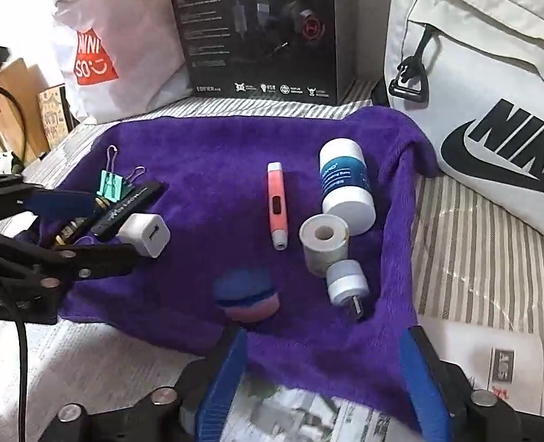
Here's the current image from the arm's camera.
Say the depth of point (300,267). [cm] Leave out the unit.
22
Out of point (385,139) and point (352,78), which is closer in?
point (385,139)
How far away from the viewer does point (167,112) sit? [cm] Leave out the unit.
44
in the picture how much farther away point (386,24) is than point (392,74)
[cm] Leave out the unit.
9
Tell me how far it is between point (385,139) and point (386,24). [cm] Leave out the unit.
21
